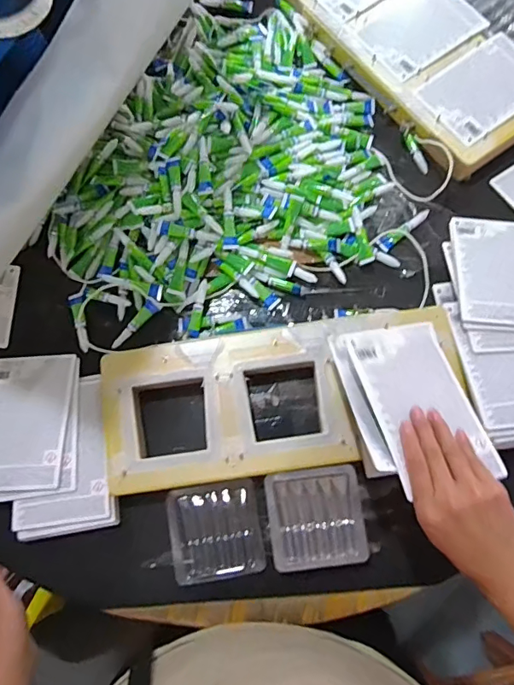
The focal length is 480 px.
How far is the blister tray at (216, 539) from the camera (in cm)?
55.4
